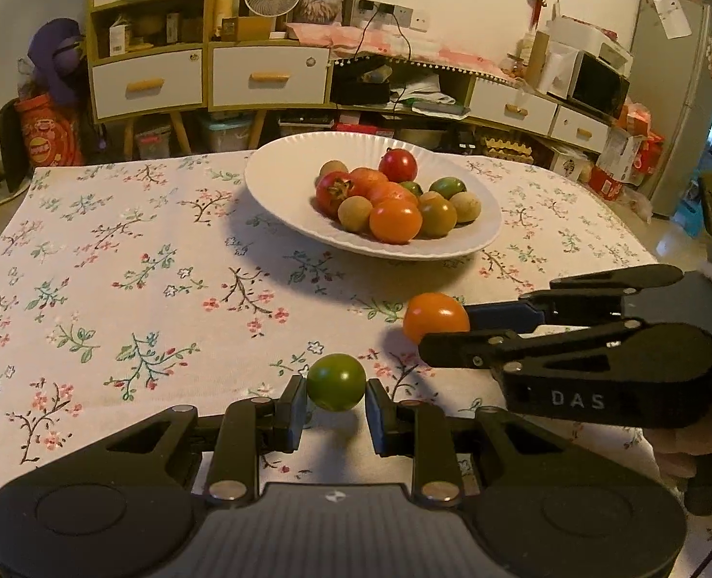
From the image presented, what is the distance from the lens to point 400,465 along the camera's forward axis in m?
0.16

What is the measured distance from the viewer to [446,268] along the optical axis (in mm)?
268

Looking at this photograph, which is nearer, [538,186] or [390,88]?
[538,186]

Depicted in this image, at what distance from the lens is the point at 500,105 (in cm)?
122.0

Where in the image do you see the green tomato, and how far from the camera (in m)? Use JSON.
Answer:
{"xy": [336, 382], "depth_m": 0.143}

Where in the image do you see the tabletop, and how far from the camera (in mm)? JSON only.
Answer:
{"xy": [152, 262], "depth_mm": 230}

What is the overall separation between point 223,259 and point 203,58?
97.7 cm

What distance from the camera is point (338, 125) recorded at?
3.801 feet

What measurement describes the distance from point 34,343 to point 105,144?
113.5 centimetres

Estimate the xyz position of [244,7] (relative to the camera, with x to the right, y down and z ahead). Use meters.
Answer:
(-0.357, -0.961, 0.899)

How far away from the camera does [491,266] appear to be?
280 mm

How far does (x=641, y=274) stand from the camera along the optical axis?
0.516 ft

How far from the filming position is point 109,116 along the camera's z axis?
851mm

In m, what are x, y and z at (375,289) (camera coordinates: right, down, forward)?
(0.013, 0.000, 0.246)

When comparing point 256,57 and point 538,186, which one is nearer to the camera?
point 538,186

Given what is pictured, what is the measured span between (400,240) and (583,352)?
15.3 cm

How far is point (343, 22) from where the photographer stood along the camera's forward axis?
3.594 ft

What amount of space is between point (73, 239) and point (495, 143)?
4.984ft

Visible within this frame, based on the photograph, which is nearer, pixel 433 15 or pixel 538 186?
pixel 538 186
